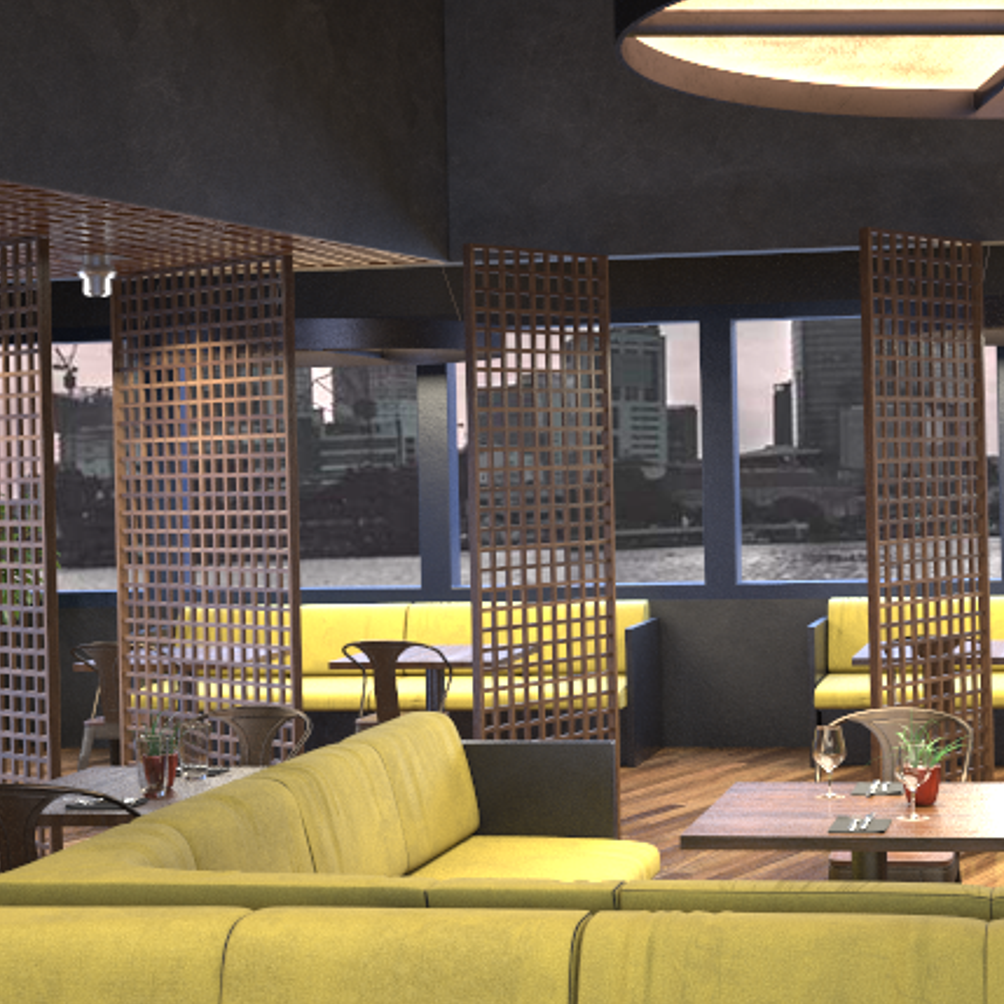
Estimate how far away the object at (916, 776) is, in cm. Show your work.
Endpoints: (907, 735), (910, 809)
Physical span ≈ 20.5 cm
Span in pixels = √((910 - 907)² + (809 - 735)²) = 74 px
Focal length ≈ 2080 px
Distance from the camera = focal length · physical span / span in pixels = 2080 · 20.5 / 74 = 576.2 cm
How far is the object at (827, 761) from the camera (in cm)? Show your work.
Endpoints: (829, 724), (829, 799)
Physical span ≈ 22.0 cm
Span in pixels = 799 - 724 = 75 px
Distance from the camera = focal length · physical span / span in pixels = 2080 · 22.0 / 75 = 610.1 cm
